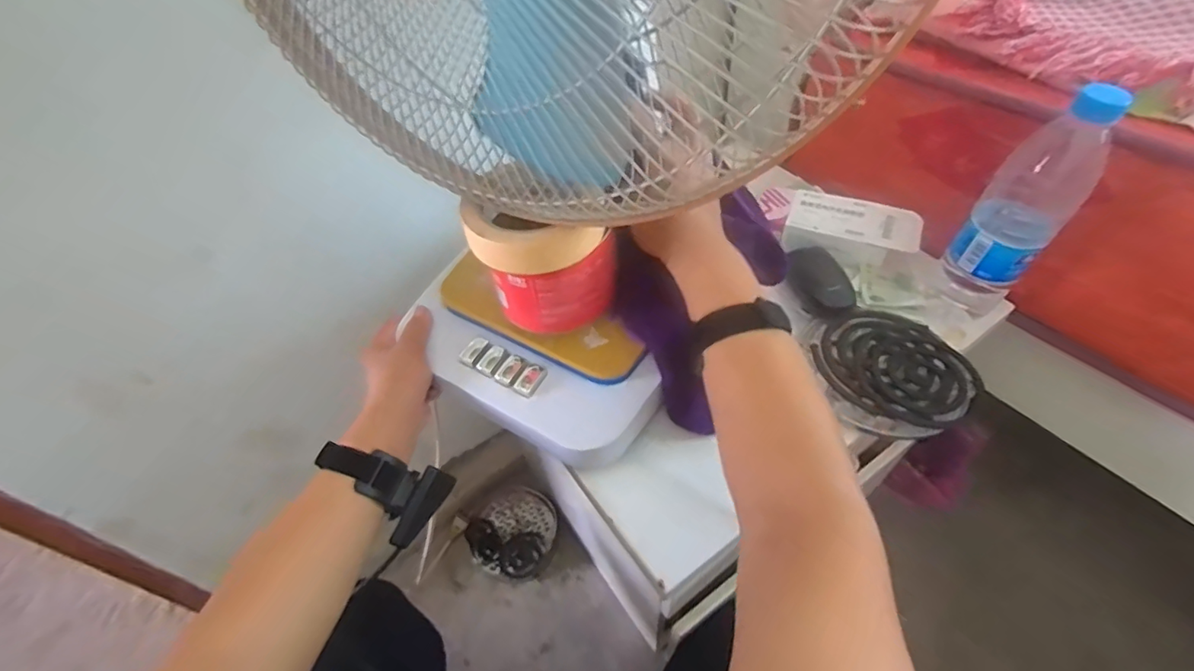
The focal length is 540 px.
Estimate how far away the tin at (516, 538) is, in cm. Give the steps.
Opposite edges: (463, 533), (556, 532)
Physical size ≈ 15.2 cm
Size in the image = √((556 - 463)² + (533 - 532)²) = 93 px
Distance = focal length × physical size / size in the image = 540 × 15.2 / 93 = 88.3 cm
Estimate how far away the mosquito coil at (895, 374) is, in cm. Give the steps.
Opposite edges: (818, 373), (978, 373)
Physical size ≈ 14.6 cm
Size in the image = 978 - 818 = 160 px
Distance = focal length × physical size / size in the image = 540 × 14.6 / 160 = 49.3 cm
